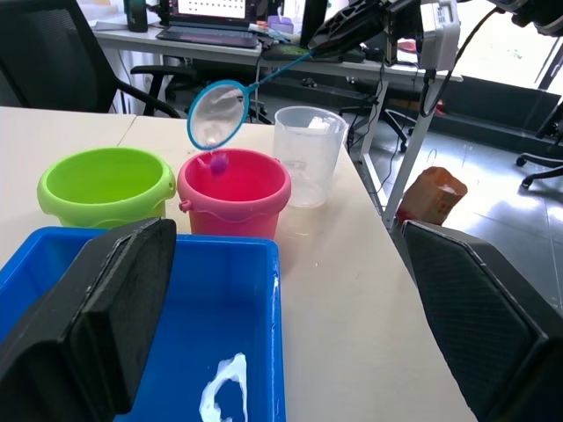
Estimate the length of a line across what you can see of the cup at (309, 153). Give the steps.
Real span ≈ 13.0 cm
Edge pixels: (308, 207), (311, 107)
Span in the image = √((311 − 308)² + (207 − 107)²) = 100 px
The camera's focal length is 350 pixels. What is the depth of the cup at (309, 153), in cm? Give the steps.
Depth = focal length × real span / span in the image = 350 × 13.0 / 100 = 45.5 cm
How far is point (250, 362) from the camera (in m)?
0.27
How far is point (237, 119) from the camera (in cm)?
38.9
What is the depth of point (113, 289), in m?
0.06
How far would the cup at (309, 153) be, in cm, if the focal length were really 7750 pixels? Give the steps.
Depth = focal length × real span / span in the image = 7750 × 13.0 / 100 = 1007.5 cm
